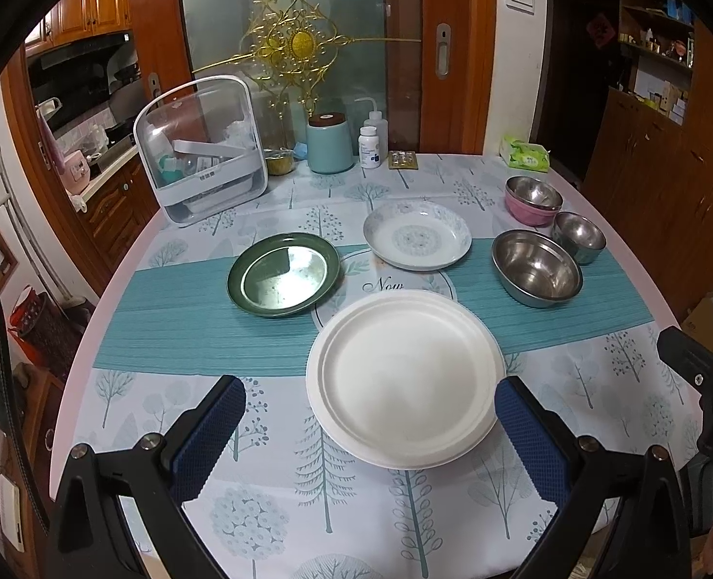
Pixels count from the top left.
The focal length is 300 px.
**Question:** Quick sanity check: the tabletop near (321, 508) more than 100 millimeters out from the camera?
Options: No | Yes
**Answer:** Yes

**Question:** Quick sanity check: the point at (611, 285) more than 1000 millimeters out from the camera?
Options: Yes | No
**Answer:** No

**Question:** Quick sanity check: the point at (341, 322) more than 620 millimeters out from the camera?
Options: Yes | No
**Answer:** No

